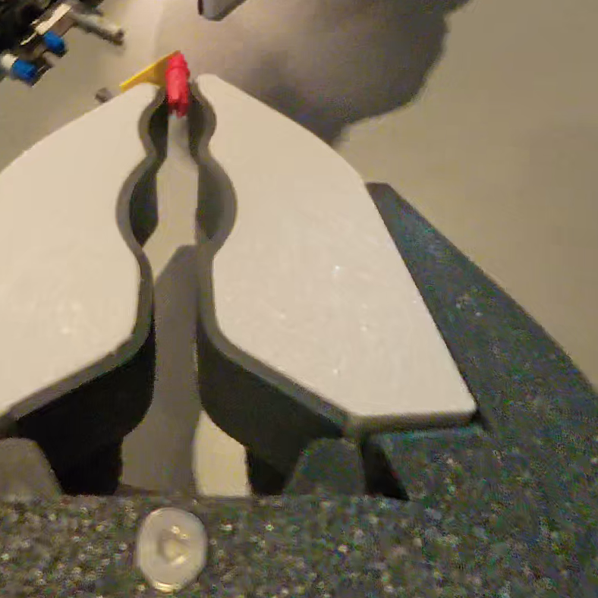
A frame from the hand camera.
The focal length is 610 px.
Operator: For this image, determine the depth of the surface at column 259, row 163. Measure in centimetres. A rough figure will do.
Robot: About 10 centimetres.
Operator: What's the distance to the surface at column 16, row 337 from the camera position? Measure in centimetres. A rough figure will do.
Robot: 7 centimetres, roughly.
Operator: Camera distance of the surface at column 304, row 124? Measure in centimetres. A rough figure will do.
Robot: The surface at column 304, row 124 sits about 19 centimetres away.
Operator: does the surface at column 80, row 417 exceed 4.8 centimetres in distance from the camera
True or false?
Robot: True
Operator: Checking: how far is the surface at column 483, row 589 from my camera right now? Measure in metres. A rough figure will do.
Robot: Estimated at 0.06 metres.
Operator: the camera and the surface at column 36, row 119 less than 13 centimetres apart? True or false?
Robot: False
